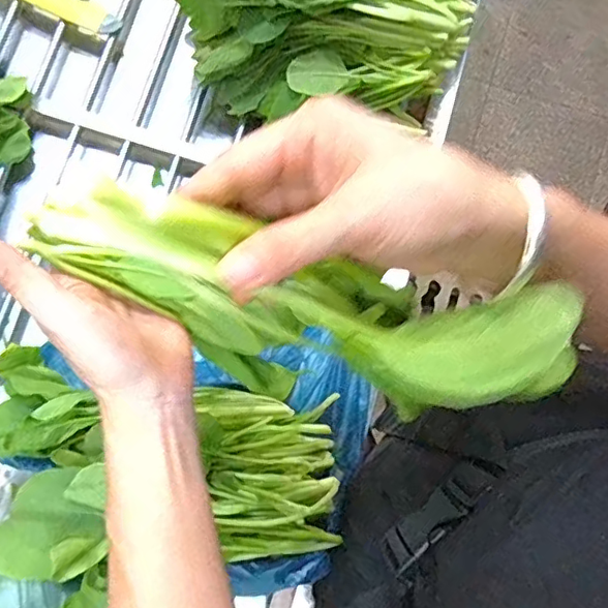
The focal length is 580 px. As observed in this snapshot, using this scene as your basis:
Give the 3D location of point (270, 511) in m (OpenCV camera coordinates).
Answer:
(-0.025, 0.154, 0.432)

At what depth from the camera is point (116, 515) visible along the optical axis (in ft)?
0.943

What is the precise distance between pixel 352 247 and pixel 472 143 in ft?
4.292

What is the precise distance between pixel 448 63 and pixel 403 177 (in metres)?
0.353

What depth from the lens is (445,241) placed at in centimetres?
21.7

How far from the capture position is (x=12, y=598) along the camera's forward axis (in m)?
0.381

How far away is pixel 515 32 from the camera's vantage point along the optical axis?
1.489 metres

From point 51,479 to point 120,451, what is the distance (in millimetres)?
170

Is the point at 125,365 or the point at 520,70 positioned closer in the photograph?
the point at 125,365

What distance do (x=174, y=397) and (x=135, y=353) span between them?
0.033m

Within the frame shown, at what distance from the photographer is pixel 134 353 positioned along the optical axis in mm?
281

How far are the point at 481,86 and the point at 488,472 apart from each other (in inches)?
51.71

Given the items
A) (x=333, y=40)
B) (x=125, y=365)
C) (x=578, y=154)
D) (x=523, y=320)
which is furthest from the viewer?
(x=578, y=154)

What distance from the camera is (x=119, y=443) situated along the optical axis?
0.928 ft

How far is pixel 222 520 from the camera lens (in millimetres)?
430

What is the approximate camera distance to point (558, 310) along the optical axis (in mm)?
231

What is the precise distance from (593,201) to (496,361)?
4.527 ft

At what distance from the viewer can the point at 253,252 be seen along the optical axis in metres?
0.220

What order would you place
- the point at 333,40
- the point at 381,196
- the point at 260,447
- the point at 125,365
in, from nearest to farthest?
the point at 381,196 → the point at 125,365 → the point at 260,447 → the point at 333,40

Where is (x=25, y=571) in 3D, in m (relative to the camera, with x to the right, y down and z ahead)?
(-0.188, 0.180, 0.393)

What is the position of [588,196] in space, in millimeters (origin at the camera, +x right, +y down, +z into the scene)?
(695, -261, 1419)

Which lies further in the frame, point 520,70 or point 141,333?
point 520,70

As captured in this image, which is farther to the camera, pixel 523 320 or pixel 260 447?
pixel 260 447
